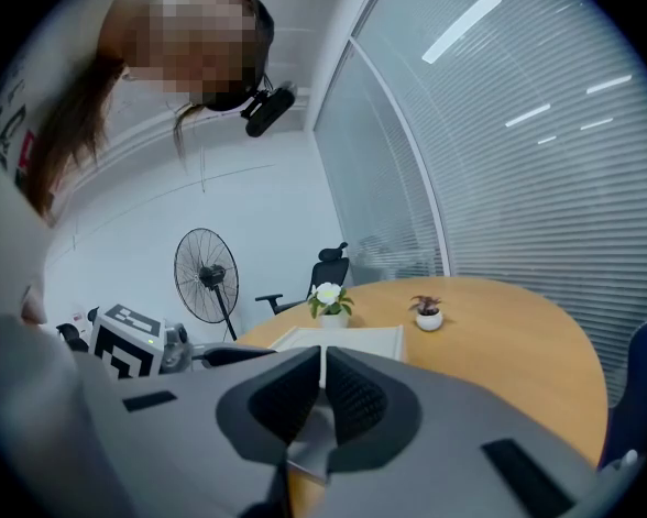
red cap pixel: Not in this picture
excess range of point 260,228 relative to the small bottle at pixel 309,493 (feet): Not in view
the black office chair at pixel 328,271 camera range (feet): 4.7
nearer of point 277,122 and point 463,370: point 463,370
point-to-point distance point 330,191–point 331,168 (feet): 0.8
